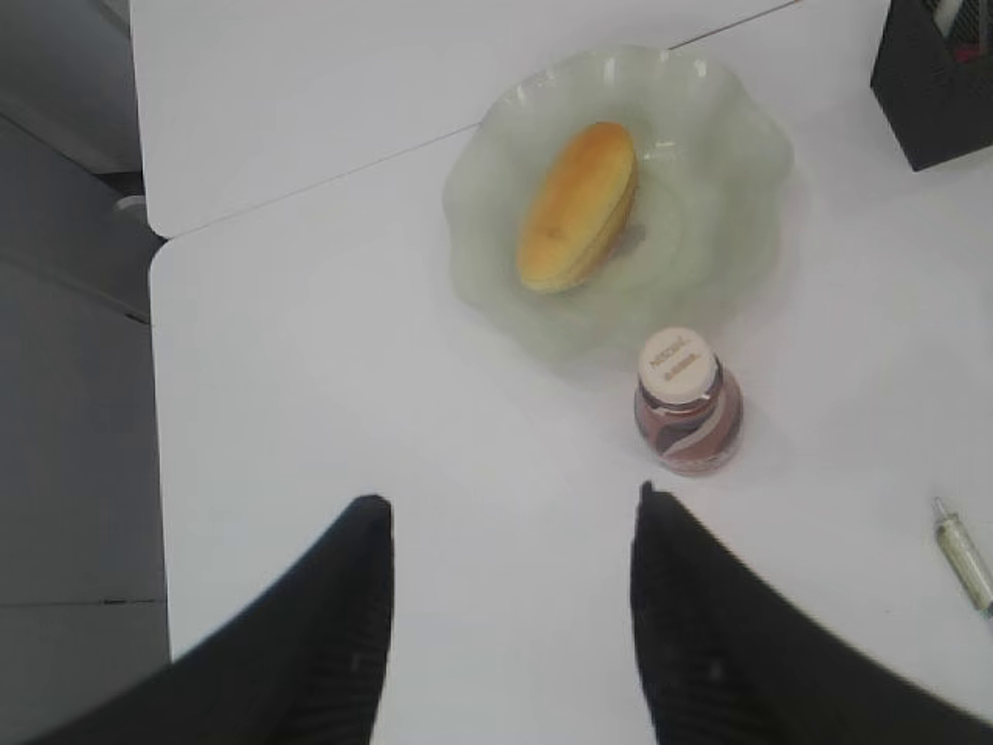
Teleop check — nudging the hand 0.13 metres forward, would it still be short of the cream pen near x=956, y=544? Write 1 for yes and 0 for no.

1

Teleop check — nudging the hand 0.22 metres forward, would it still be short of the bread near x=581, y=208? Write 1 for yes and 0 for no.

1

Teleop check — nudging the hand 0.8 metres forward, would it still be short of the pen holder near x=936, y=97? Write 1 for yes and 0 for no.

0

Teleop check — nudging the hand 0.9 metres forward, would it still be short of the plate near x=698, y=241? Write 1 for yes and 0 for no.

0

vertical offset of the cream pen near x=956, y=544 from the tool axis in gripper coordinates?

6.8 inches down

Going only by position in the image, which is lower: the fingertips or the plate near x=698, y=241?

the fingertips

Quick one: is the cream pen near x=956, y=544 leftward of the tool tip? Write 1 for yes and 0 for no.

0

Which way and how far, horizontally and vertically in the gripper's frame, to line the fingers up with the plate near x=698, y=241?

5.1 inches right / 1.7 inches down

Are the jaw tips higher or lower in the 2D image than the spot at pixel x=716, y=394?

lower

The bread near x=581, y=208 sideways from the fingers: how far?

1.8 inches right

